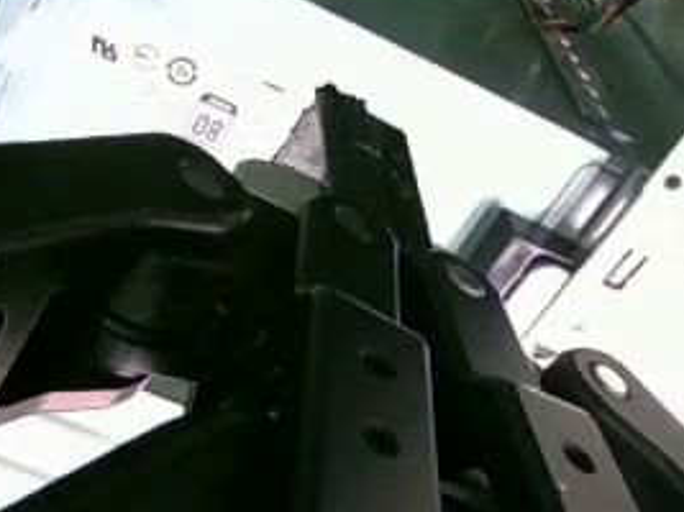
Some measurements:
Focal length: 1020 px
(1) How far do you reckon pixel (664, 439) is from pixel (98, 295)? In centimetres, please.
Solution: around 6.2 cm
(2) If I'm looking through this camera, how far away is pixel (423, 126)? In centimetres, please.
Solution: around 22.3 cm
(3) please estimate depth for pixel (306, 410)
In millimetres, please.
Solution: around 82 mm
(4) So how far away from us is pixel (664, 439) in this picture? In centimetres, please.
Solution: around 11.2 cm
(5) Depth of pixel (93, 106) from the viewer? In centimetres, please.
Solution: around 21.8 cm
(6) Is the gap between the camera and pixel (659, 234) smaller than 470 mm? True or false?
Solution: true
